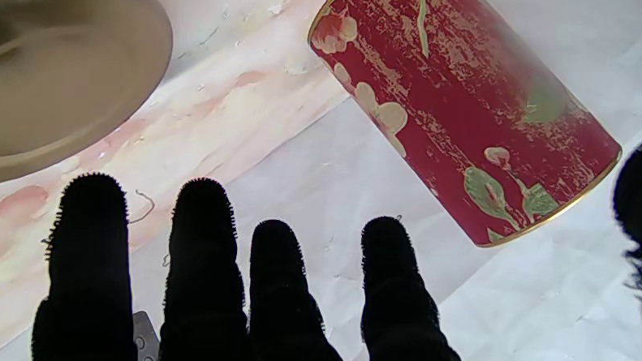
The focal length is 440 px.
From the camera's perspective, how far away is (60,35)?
105 mm

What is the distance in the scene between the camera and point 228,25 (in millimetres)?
201

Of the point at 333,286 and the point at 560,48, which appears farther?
the point at 560,48

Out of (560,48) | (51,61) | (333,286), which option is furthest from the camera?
(560,48)

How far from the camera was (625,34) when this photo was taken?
2.147 feet

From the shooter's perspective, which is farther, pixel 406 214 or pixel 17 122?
pixel 406 214

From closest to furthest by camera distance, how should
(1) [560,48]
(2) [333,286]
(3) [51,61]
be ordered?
(3) [51,61]
(2) [333,286]
(1) [560,48]

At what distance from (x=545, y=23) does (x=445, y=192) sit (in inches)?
19.95

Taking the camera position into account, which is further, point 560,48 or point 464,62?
point 560,48

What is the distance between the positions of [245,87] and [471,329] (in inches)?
13.39

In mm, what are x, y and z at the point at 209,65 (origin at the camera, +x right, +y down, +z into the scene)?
(-58, -60, 223)

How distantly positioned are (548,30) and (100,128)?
656 mm

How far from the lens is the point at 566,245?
1.704 ft

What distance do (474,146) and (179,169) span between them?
0.685 ft

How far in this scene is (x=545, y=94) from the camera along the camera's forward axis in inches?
9.52

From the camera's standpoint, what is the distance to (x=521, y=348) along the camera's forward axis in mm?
468

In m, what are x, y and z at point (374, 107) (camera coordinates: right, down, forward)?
(0.032, -0.045, 0.270)

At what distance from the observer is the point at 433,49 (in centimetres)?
24.5

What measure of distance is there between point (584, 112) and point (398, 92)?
0.099 meters

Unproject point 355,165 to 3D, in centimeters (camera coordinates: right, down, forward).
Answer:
(3.9, -1.8, 52.6)

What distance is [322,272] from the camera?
1.538 feet

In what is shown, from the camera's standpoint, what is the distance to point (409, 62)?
0.815 ft

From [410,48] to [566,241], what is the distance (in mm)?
377
